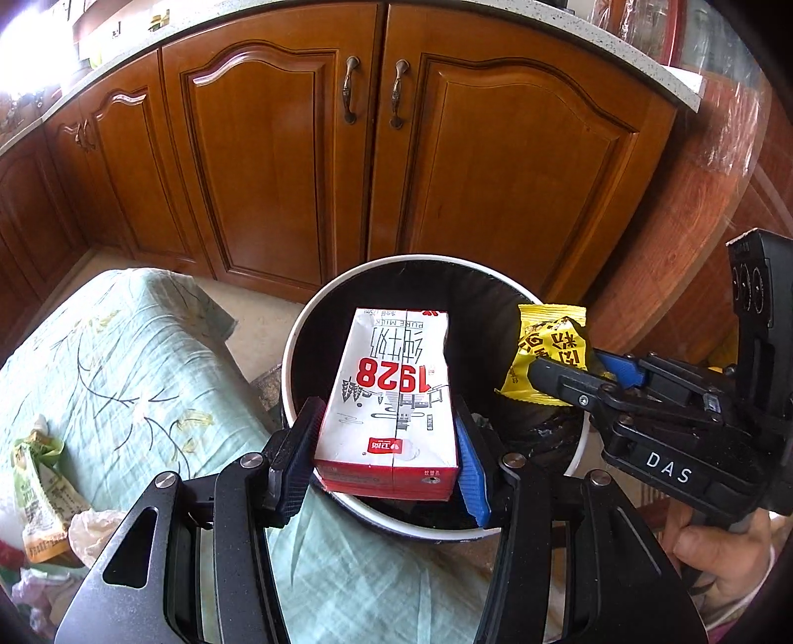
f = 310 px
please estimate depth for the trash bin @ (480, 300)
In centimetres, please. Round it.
That's 25cm.
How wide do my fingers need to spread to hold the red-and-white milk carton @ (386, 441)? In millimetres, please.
About 44mm across.
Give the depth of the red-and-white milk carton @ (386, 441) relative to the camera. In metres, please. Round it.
Looks like 0.09m.
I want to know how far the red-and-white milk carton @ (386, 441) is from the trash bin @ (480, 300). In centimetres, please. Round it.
Straight line: 19cm.
